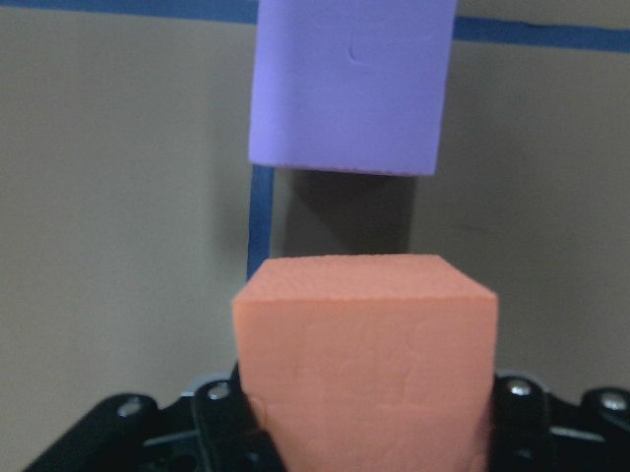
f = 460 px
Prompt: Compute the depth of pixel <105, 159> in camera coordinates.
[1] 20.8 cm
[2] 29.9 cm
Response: [1]

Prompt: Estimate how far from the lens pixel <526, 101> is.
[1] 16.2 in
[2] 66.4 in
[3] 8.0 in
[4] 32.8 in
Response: [3]

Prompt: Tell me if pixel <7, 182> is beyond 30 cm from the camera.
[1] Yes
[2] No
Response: [2]

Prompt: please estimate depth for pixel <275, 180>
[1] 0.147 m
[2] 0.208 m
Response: [2]

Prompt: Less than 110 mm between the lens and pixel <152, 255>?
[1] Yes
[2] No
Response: [2]

